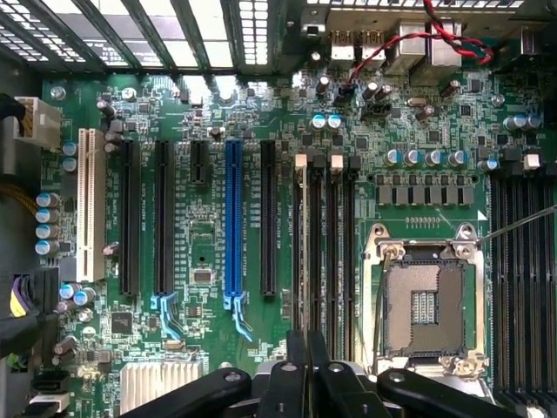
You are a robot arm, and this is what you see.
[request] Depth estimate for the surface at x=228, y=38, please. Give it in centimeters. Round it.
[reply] About 17 cm
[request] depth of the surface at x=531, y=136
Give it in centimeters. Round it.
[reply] About 22 cm
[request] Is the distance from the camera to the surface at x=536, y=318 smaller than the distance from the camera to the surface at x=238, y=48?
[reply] No
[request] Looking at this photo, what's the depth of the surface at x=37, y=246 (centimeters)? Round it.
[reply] About 19 cm
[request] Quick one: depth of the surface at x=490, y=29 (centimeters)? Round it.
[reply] About 19 cm
